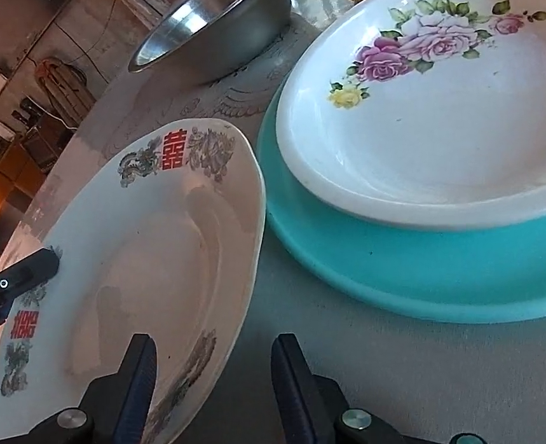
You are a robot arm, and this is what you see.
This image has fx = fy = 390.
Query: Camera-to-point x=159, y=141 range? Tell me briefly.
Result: Point x=159, y=141 appears at a camera distance of 20.4 centimetres.
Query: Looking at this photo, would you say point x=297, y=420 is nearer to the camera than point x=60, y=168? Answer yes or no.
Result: Yes
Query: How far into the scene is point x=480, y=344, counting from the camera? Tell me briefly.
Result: Point x=480, y=344 is at a depth of 9.3 centimetres.
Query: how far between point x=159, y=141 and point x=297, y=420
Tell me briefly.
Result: A string stretched from point x=159, y=141 to point x=297, y=420 would measure 16.6 centimetres.
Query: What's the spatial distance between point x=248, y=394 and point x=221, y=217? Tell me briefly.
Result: A straight line from point x=248, y=394 to point x=221, y=217 would be 6.6 centimetres long.
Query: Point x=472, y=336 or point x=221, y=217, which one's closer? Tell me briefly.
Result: Checking point x=221, y=217 against point x=472, y=336, the one with less depth is point x=472, y=336.
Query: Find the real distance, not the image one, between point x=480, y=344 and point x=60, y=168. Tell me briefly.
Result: The 3D distance between point x=480, y=344 and point x=60, y=168 comes to 53.9 centimetres.
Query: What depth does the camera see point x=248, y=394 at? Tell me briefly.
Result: The distance between the lens and point x=248, y=394 is 12.7 centimetres.
